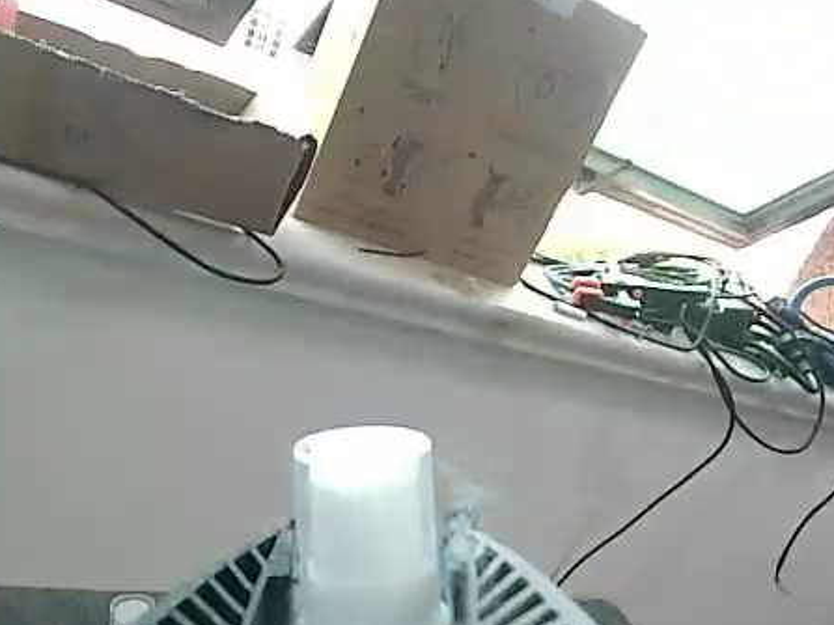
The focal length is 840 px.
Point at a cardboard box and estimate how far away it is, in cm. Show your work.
Position in the image: (459, 92)
Edges: (315, 60), (585, 153)
Size in the image = √((585 − 315)² + (153 − 60)²) = 286 px
True size ≈ 18.5 cm
Depth = focal length × true size / size in the image = 840 × 18.5 / 286 = 54.3 cm
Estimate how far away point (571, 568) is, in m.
0.761
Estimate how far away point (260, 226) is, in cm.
40.3
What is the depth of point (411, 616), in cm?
11.8
